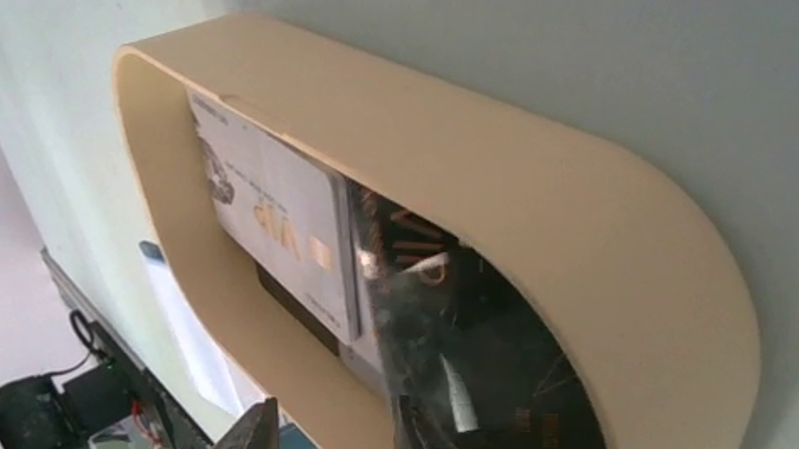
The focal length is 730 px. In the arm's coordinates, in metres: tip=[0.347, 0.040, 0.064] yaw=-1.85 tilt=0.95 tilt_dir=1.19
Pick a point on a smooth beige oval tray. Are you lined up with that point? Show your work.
Smooth beige oval tray: at (581, 222)
Going straight down, the gripper lands at: (429, 360)
Error right in the image ≈ 0.025 m
Error up in the image ≈ 0.053 m
Image right, in the arm's axes = (cos(yaw), sin(yaw)) = (cos(-1.85), sin(-1.85)) = (-0.276, -0.961)
Image up, in the arm's axes = (-sin(yaw), cos(yaw)) = (0.961, -0.276)
Move = error right × image right + error up × image up = 0.025 × (-0.276, -0.961) + 0.053 × (0.961, -0.276) = (0.044, -0.039) m
Goal = tip + move = (0.347, 0.040) + (0.044, -0.039) = (0.391, 0.001) m
Length of the move = √(0.044² + (-0.039)²) = 0.059 m
Lined up (within 0.02 m)? 0.059 ≥ 0.02, so no
